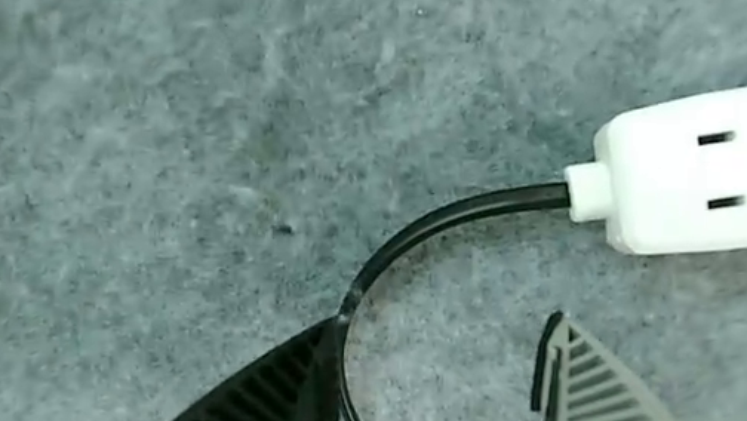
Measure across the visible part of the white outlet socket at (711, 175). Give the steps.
True span: about 2.8 cm
Endpoints: (702, 95), (721, 249)
Apparent span = sqrt((721 - 702)^2 + (249 - 95)^2) = 155 px
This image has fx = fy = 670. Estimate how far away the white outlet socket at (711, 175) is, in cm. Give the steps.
Depth = focal length * true span / apparent span = 670 * 2.8 / 155 = 12.1 cm
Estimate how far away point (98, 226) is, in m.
0.157
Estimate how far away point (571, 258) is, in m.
0.150
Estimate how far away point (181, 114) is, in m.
0.146
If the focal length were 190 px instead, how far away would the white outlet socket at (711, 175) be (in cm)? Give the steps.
Depth = focal length * true span / apparent span = 190 * 2.8 / 155 = 3.4 cm
